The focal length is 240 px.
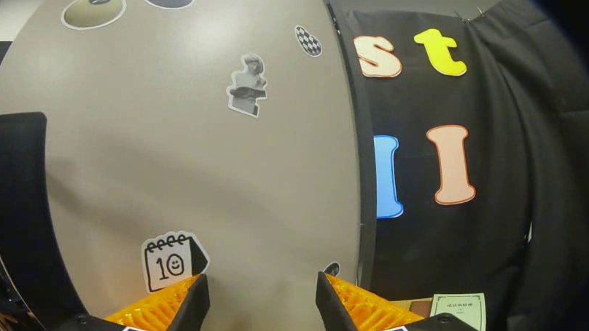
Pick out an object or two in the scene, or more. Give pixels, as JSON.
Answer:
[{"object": "black handle", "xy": [12, 205]}, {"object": "pale card", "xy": [458, 309]}]

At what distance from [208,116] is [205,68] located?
0.040m

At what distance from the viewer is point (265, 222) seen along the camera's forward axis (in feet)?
0.559

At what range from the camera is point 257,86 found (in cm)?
17.3

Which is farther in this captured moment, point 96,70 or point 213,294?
point 213,294

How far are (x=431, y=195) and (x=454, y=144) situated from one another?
0.758 ft

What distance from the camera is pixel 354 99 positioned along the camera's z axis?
0.287 meters

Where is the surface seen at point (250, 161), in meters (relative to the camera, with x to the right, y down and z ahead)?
(-0.031, -0.004, 0.163)

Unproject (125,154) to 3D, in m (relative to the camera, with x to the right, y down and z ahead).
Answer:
(-0.088, -0.008, 0.098)

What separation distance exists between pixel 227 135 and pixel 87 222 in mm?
106

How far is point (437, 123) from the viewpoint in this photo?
29.05 inches

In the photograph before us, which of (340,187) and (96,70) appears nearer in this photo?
(96,70)

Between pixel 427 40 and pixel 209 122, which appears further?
pixel 427 40

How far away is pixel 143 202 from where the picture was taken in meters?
0.104

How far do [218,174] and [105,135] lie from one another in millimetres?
75

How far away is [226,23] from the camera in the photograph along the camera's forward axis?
0.152 meters

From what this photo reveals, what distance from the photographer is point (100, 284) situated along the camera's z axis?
7.5 centimetres

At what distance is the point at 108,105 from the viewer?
91 millimetres
